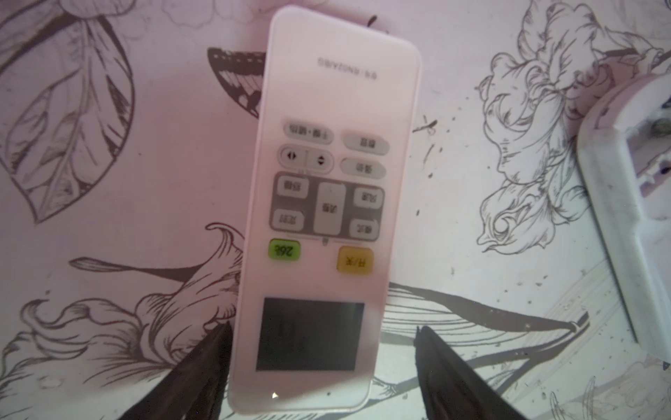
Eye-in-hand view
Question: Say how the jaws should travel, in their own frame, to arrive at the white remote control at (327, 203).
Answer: right: 3 millimeters; up: 51 millimeters; forward: 14 millimeters

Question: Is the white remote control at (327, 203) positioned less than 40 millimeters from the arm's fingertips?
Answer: no

